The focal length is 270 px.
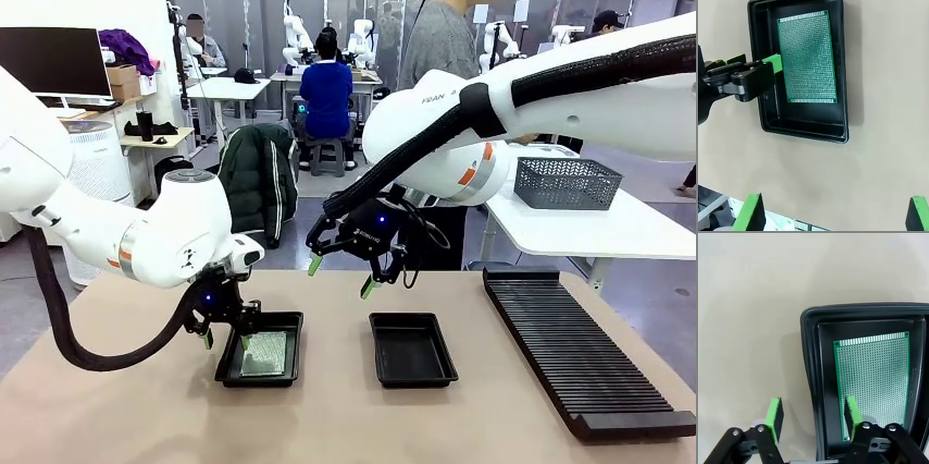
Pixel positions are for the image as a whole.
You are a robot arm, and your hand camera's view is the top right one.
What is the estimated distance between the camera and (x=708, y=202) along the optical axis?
7.178 feet

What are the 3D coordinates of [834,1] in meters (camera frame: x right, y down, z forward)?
(0.024, -0.139, 0.306)

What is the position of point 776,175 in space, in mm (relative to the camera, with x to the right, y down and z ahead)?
(-65, 102, 448)

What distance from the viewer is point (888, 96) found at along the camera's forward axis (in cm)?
31.2

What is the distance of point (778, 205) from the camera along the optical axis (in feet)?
1.550

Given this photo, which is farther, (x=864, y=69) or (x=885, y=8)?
(x=864, y=69)

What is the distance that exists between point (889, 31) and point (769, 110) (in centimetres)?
20.3

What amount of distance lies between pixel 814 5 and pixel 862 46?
82 mm

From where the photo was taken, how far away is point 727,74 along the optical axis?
27.5 centimetres

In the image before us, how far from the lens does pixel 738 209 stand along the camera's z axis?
2.519 feet

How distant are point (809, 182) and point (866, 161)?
11.1 centimetres

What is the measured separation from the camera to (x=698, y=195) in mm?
2176

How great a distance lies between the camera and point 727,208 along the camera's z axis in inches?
88.32

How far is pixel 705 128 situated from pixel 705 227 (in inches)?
90.87

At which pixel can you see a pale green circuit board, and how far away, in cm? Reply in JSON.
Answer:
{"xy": [808, 57], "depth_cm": 34.7}

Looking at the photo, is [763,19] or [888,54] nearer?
[888,54]

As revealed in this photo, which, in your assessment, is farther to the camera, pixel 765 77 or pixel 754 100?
pixel 754 100

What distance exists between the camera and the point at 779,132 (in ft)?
1.218
